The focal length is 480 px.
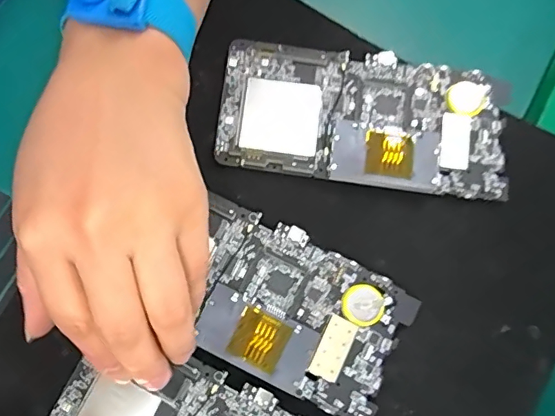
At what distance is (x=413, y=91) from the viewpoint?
0.280m

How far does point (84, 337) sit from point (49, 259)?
40 millimetres

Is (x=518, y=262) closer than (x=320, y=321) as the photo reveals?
No

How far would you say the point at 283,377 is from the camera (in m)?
0.228

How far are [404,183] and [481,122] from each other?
0.057 m

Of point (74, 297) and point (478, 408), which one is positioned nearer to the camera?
point (74, 297)

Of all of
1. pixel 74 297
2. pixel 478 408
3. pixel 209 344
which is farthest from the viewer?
pixel 478 408

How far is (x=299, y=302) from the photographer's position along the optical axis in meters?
0.242

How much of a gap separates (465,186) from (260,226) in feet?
0.368

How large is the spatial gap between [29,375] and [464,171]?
24.7 cm

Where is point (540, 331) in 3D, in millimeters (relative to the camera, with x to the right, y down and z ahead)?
(132, 64, 260)

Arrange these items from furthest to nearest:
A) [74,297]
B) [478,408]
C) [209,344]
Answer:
[478,408] → [209,344] → [74,297]

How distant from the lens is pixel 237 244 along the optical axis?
9.62 inches

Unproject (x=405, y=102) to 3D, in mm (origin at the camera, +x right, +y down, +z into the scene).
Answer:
(68, -57, 279)

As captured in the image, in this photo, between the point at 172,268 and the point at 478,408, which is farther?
the point at 478,408

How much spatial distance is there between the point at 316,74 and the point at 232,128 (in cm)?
5.7

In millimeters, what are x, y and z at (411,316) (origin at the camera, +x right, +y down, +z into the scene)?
(66, 56, 249)

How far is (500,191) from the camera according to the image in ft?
0.892

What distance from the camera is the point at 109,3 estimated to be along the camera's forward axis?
185mm

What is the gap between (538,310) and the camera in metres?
0.263

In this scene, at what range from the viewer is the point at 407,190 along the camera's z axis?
0.268 meters

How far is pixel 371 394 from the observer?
0.774ft

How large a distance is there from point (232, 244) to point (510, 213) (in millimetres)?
151
